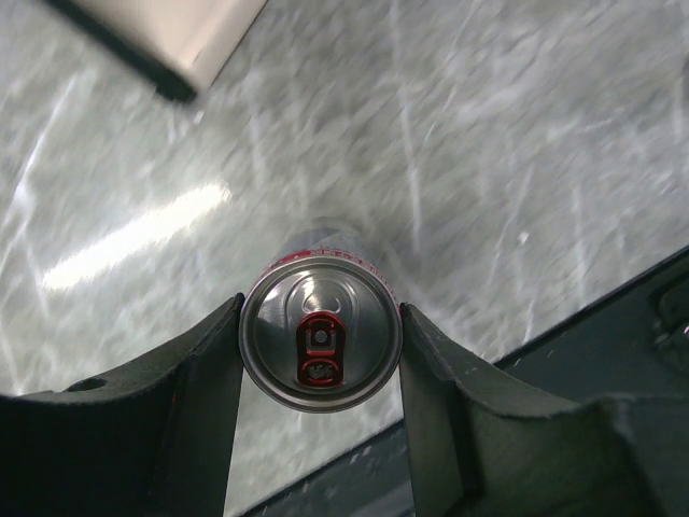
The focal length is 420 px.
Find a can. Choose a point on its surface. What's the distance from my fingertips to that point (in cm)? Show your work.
Where the fingertips would meet: at (326, 311), depth ≈ 14.9 cm
Can: at (321, 322), depth ≈ 13.0 cm
Ahead = object depth - fingertip depth = 13.0 - 14.9 = -1.9 cm
Right of the fingertips ≈ -0.1 cm
Down from the fingertips ≈ 0.1 cm
Total distance = sqrt(ahead^2 + right^2 + down^2) = sqrt((-1.9)^2 + (-0.1)^2 + 0.1^2) = 1.9 cm
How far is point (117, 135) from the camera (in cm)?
27.2
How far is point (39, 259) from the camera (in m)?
0.271
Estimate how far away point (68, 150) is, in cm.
26.8
